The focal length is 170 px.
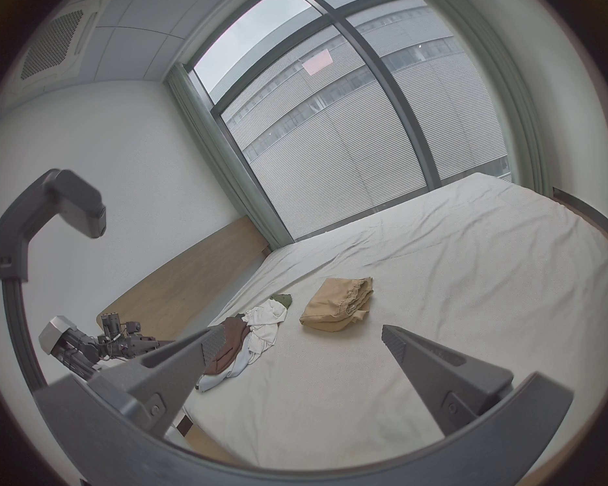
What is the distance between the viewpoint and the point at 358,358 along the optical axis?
0.374m

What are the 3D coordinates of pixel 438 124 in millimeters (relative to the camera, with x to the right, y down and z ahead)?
(942, -834, 832)

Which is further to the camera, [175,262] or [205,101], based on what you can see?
[205,101]

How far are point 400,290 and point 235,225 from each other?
4.694 feet

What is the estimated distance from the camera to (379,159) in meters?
1.184

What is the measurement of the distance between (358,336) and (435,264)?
1.166 ft

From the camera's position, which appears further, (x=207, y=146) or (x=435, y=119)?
(x=207, y=146)

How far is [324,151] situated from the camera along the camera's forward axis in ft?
4.260

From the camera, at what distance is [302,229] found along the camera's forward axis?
167.3 cm

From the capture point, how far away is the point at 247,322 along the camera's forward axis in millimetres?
739

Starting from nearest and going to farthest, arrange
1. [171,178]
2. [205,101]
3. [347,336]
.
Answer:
[347,336], [171,178], [205,101]

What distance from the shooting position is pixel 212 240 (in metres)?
1.262

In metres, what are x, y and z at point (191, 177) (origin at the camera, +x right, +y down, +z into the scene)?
(-1.015, -0.587, 1.292)

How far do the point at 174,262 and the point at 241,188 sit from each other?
0.884 metres

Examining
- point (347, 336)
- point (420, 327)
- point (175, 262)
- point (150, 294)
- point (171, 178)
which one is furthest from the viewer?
point (171, 178)

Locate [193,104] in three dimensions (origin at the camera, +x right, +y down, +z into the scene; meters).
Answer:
(-1.096, -1.380, 1.183)

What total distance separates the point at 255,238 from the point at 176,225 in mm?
753

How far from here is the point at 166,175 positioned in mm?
1079

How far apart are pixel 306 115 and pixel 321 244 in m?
1.069

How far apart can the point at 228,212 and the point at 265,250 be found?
0.535 metres

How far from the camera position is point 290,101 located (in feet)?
3.845

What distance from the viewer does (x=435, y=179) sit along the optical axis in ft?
3.279

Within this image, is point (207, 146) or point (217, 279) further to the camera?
point (207, 146)
